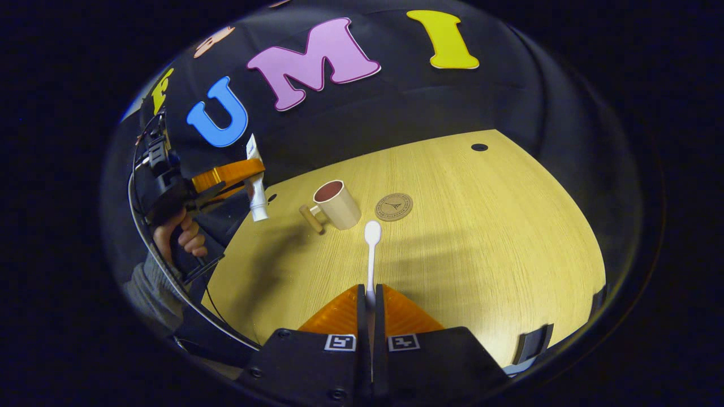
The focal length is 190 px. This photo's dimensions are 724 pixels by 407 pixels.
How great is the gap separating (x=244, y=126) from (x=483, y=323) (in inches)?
34.98

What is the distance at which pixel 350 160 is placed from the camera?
2.286 ft

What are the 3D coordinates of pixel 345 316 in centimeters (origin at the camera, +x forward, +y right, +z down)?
(9.1, -1.1, 7.4)

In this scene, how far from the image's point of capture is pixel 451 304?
206 mm

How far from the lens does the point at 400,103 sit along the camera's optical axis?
0.486 metres

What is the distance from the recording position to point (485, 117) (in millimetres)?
474

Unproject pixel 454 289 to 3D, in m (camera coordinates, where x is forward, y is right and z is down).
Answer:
(0.223, 0.137, 0.138)

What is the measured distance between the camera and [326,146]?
0.643 metres

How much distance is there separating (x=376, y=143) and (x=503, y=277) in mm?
609

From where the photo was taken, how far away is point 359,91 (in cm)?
45.2

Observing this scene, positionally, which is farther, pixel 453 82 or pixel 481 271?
pixel 453 82

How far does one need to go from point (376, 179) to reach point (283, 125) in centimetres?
40.3

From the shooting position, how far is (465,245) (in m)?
0.271

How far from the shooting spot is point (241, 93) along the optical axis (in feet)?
1.295

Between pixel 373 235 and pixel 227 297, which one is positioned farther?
pixel 227 297

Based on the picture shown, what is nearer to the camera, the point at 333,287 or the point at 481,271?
the point at 481,271

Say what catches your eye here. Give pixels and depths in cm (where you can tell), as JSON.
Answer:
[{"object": "grey sleeve", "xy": [141, 291]}, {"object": "toothpaste tube", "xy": [256, 183]}, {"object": "round coaster", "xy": [394, 206], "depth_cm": 41.7}, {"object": "cup", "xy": [338, 204], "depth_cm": 37.6}, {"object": "wooden handle", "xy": [311, 219], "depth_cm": 38.2}, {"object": "tabletop", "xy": [481, 243], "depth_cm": 25.8}]

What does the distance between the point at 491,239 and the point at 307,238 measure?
426 millimetres
